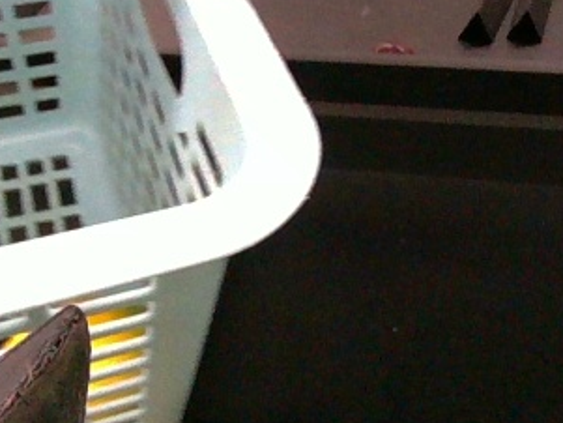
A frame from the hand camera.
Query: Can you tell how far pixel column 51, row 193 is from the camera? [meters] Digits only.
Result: 0.439
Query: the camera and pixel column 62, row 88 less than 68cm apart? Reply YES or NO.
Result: YES.
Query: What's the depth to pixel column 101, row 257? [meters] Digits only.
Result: 0.183
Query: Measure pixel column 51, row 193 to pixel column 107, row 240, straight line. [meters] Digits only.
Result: 0.269
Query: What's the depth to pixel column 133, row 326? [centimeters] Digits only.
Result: 23.8
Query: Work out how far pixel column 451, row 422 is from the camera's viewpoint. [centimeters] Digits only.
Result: 55.7
